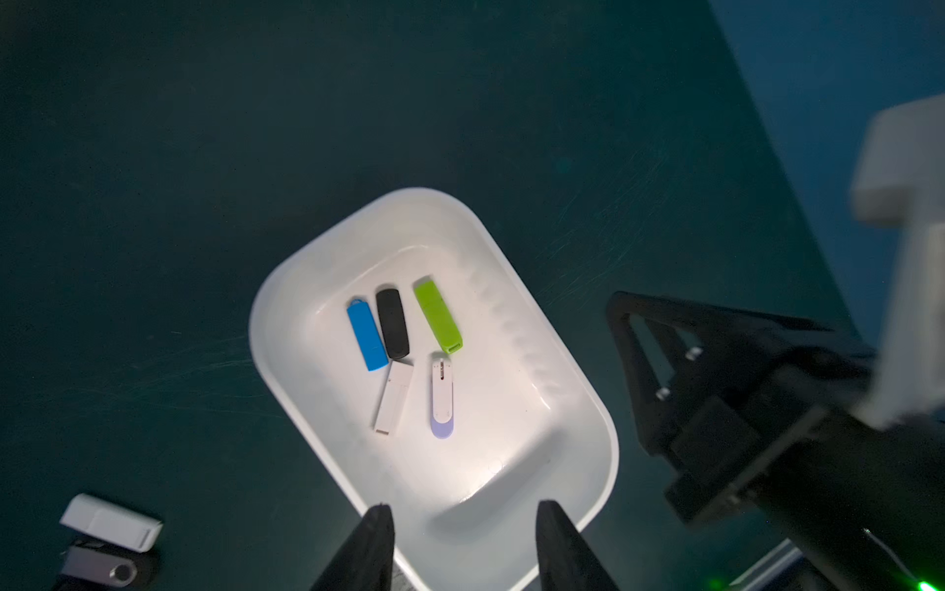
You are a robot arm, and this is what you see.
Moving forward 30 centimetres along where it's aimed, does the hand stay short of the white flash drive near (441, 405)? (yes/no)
no

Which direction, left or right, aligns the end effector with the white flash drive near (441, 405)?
left

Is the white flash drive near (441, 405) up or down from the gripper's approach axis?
down

